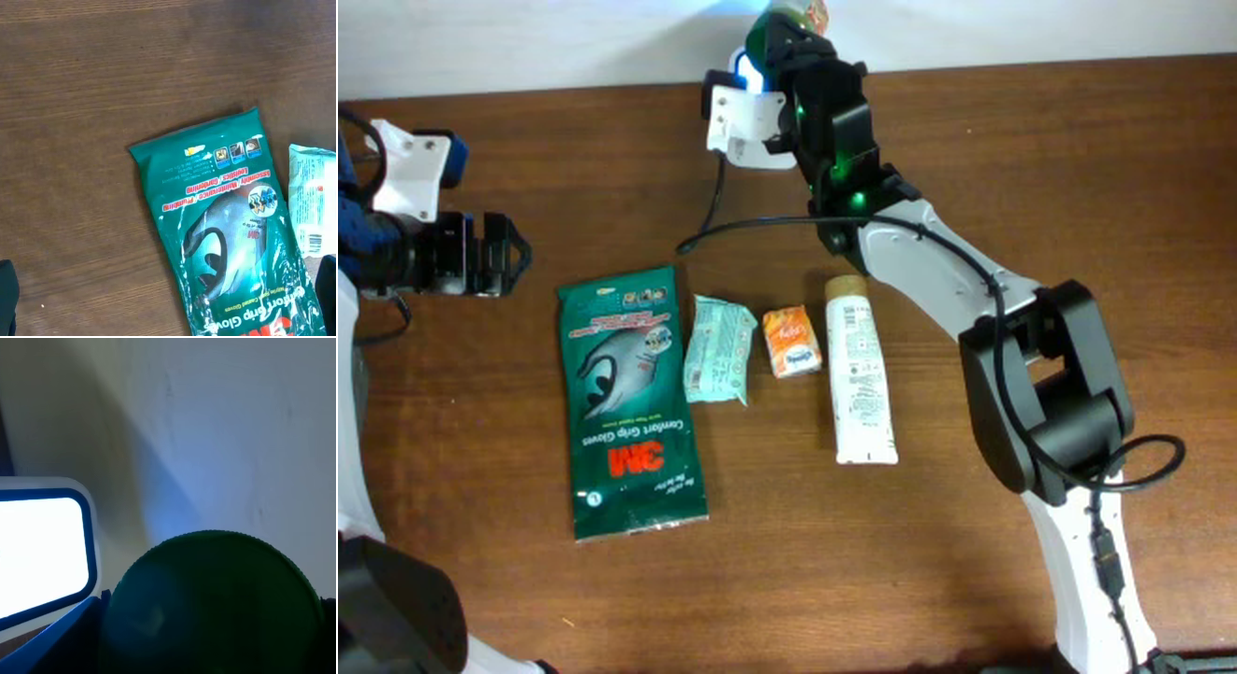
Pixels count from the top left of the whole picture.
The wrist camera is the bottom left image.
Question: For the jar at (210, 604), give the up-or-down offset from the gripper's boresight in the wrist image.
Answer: up: 1.6 cm

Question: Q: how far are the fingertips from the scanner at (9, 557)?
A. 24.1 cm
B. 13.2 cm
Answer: B. 13.2 cm

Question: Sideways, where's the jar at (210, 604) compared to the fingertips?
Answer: right: 0.1 cm

